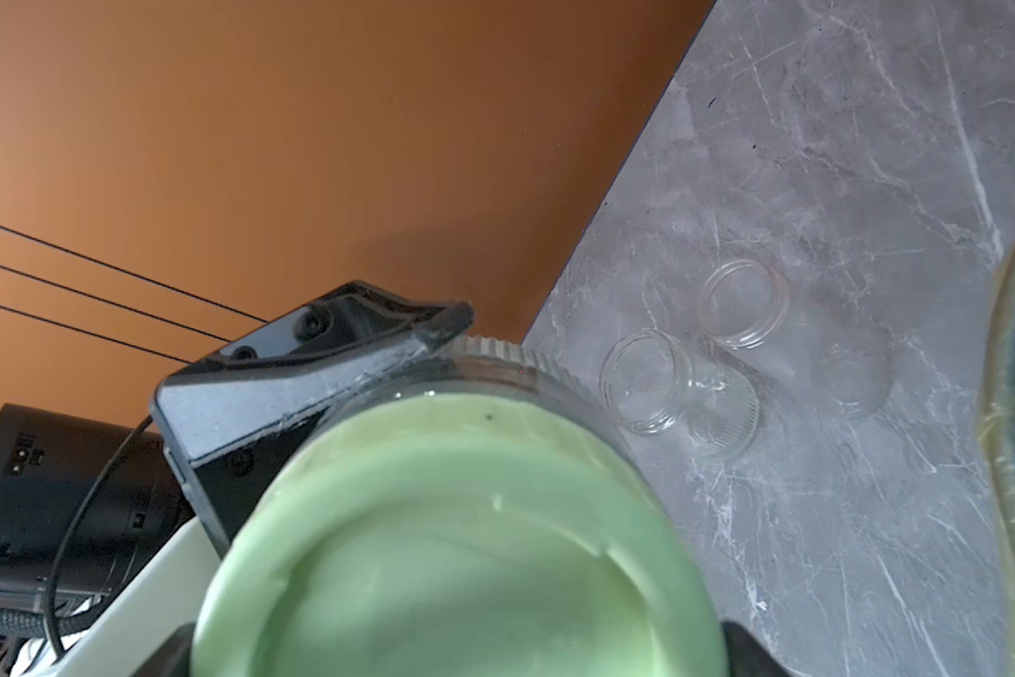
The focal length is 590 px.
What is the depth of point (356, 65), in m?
0.606
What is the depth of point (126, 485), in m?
0.203
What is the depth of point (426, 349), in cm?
11.8
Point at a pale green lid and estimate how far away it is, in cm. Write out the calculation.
Position in the image: (463, 659)
Endpoints: (197, 625), (717, 625)
Size in the image = 717 - 197 = 520 px
True size ≈ 7.2 cm
Distance = focal length * true size / size in the image = 590 * 7.2 / 520 = 8.2 cm
